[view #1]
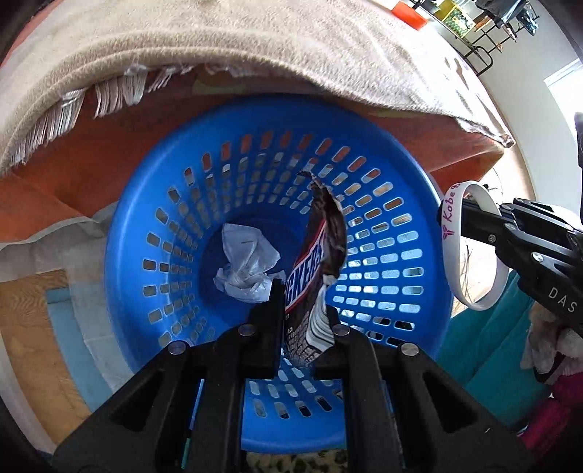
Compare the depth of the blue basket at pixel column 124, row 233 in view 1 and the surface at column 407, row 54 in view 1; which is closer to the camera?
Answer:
The blue basket at pixel column 124, row 233 in view 1 is nearer.
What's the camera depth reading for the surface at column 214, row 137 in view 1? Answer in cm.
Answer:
It's roughly 13.1 cm from the lens.
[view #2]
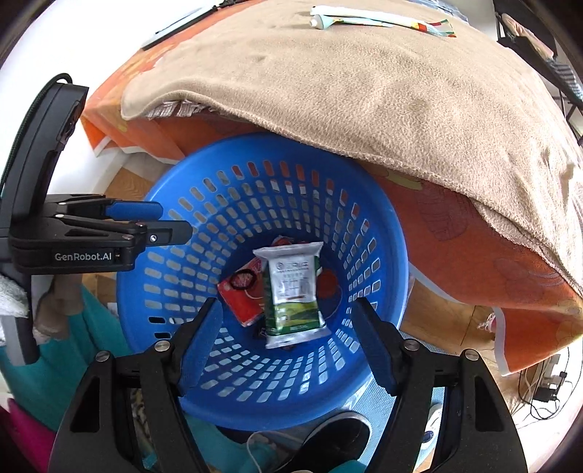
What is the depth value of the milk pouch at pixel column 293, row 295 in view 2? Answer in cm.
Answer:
28.6 cm or so.
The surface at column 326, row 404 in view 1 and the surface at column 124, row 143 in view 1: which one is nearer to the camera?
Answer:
The surface at column 124, row 143 in view 1, I think.
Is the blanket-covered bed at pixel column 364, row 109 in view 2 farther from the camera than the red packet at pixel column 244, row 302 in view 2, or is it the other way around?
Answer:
The red packet is the farther one.
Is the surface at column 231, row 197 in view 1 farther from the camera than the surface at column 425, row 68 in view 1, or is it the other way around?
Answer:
The surface at column 231, row 197 in view 1 is the more distant one.
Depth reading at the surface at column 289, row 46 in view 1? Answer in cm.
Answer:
That's 7.3 cm.
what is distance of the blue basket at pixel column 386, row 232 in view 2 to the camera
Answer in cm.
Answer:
I'd say 14.3 cm.
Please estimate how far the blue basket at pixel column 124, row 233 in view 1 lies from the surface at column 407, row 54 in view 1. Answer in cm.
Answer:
Close to 22.3 cm.
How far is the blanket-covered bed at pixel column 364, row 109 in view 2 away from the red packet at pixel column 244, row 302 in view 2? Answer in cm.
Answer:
They're about 27.7 cm apart.
